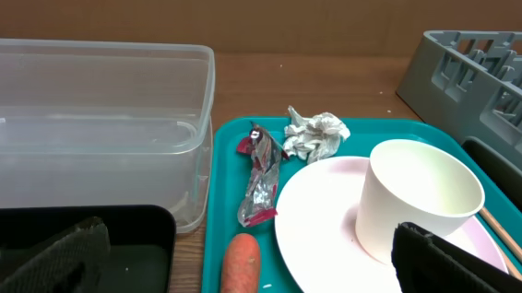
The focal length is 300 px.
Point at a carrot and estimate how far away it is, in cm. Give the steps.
Location: (242, 263)
Opposite edges: (223, 262), (259, 265)
Span in pixels = sqrt((259 - 223)**2 + (265 - 262)**2) = 36 px
Actual span ~ 2.7 cm
Distance = focal length * actual span / span in pixels = 300 * 2.7 / 36 = 22.5 cm
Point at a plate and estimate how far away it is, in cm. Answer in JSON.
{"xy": [331, 265], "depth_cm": 24.8}
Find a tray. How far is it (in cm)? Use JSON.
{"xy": [373, 131], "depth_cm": 40.6}
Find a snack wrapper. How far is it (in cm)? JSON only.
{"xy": [257, 145], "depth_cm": 29.8}
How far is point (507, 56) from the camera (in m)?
0.49
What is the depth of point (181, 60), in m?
0.35
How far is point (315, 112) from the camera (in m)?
0.45
